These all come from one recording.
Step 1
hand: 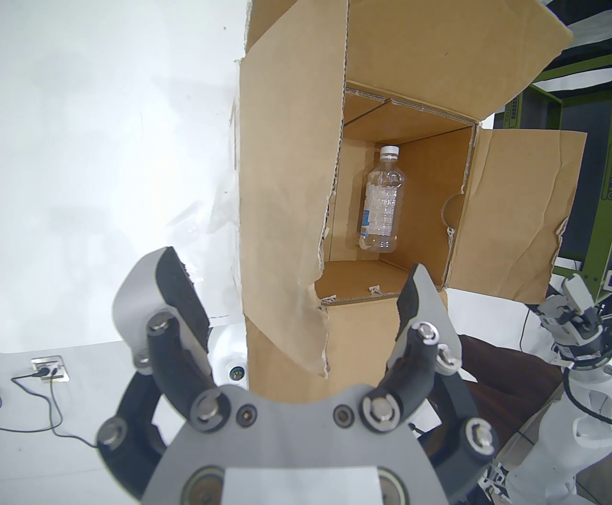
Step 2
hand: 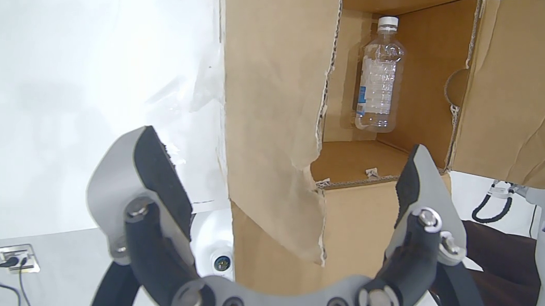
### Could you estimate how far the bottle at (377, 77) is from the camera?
39.2 centimetres

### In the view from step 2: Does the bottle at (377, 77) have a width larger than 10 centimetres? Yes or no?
no

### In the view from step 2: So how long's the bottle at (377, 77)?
18.6 centimetres

